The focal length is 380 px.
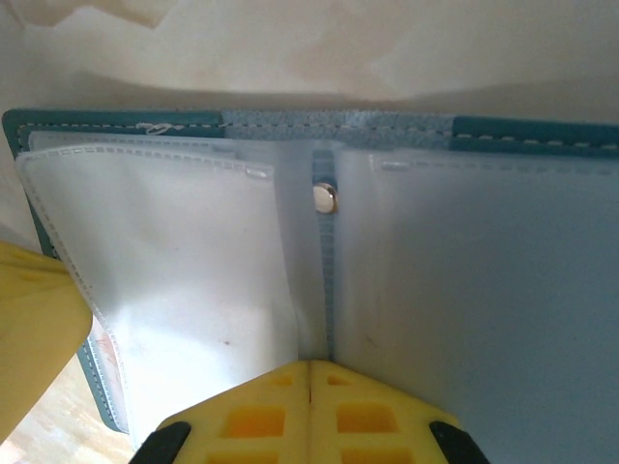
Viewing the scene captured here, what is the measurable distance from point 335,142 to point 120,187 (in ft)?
0.159

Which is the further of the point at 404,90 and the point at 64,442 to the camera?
the point at 64,442

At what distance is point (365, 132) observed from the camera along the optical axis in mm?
66

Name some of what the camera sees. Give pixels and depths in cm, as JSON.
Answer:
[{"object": "metal snap stud", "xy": [326, 199], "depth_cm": 7.1}]

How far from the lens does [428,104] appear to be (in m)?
0.064

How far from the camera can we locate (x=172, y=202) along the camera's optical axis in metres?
0.080

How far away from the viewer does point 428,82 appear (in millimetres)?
63

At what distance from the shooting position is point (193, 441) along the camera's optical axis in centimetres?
5.9

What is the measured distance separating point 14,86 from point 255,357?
0.087m

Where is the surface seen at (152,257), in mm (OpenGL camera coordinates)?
(-36, -5, -88)

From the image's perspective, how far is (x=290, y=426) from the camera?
0.205ft

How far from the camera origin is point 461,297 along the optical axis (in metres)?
0.069

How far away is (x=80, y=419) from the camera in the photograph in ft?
0.462

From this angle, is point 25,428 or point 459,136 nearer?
point 459,136

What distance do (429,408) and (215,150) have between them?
6.2 centimetres

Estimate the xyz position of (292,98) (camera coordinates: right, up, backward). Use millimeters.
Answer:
(-3, 26, -71)

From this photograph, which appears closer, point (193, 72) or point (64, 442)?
point (193, 72)
